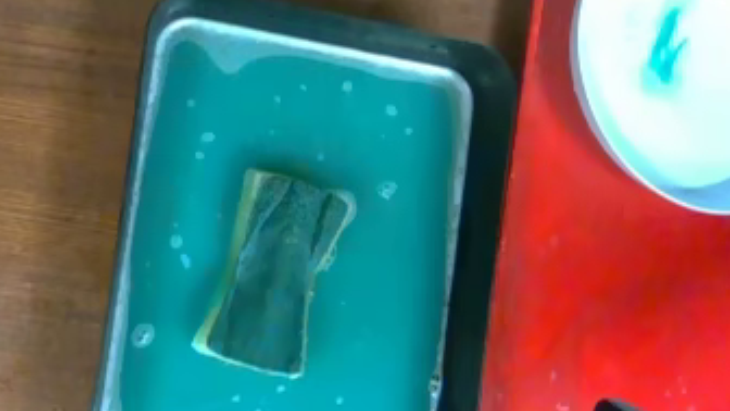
### What distance separates the teal basin at column 483, row 240 from the camera? Roughly is fine. Reply in plain English.
39 cm from the camera.

### Is the gap between the camera and point column 466, row 153 smaller than 20 cm? Reply YES or NO.
NO

### quick check: point column 529, row 385 or point column 198, row 96 closer to cam? Reply in plain English.
That's point column 198, row 96.

### Looking at this photo, what's the depth of the smeared plate at column 715, row 46? Roughly is fine. Reply in plain English.
Roughly 47 cm.

### Depth reading at the tray at column 674, row 349? Roughly is fine. Reply in plain English.
About 45 cm from the camera.

### Next, the distance between the tray at column 674, row 349 and the smeared plate at column 715, row 46. Roughly is fine. Reply in plain English.
Approximately 18 cm.

### I want to know how far point column 728, row 46 is from the camera. Roughly is fine. Reply in plain English.
Close to 47 cm.

### Camera-to-point column 585, row 251 range? Roughly is fine. Reply in plain English.
Around 43 cm.

